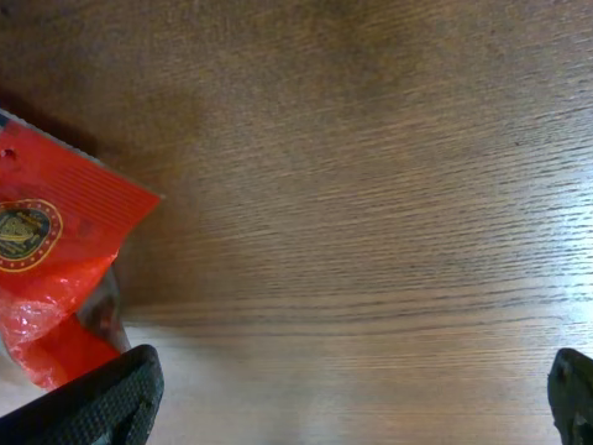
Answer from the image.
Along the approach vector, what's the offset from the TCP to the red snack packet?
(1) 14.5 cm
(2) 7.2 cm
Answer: (2) 7.2 cm
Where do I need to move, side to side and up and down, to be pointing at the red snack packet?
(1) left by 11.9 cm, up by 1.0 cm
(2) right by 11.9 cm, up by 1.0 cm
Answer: (1) left by 11.9 cm, up by 1.0 cm
